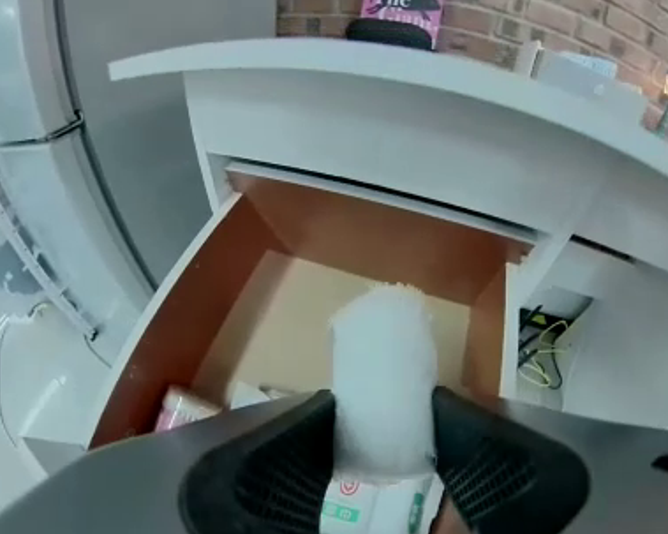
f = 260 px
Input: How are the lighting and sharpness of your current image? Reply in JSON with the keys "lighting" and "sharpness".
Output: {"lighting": "bright and fairly even", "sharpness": "slightly soft"}
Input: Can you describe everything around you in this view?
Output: I'm looking down at a white cabinet with a curved top and an open drawer that is brown inside, with a few packages near its front. My black gripper fingers are on either side of a white, fuzzy-looking cylindrical object above the drawer. A brick-patterned wall is behind the cabinet, and a grey panel and a pale appliance-like unit with a dark handle stand on the left.
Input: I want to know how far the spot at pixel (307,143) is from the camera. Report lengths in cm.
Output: 18.8
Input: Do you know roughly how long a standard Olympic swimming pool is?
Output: 50 metres
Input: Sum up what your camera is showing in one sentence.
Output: My gripper has a soft-looking white object between its fingers, over an open drawer in a white cabinet.
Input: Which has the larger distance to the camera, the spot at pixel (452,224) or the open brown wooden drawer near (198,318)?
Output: open brown wooden drawer near (198,318)
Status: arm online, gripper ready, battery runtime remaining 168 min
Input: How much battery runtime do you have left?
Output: 168 minutes
